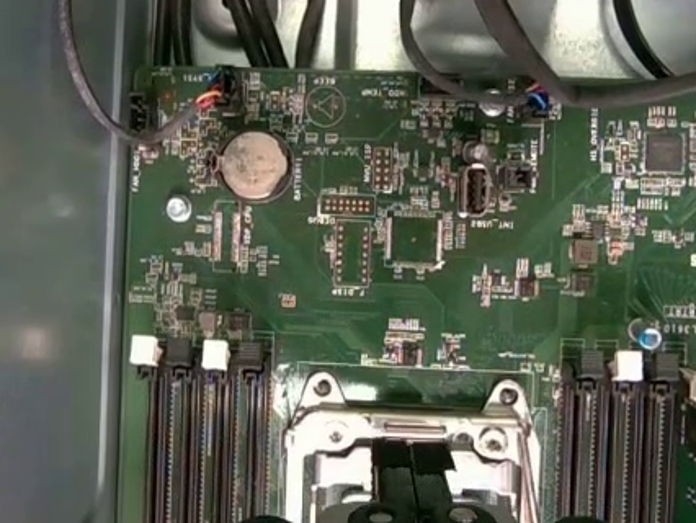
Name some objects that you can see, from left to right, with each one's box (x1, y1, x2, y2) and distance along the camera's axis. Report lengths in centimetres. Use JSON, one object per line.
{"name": "silver screw", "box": [165, 196, 193, 224], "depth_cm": 19.7}
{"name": "black memory slot", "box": [557, 376, 578, 518], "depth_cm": 19.1}
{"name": "black memory slot", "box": [572, 379, 609, 518], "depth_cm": 19.0}

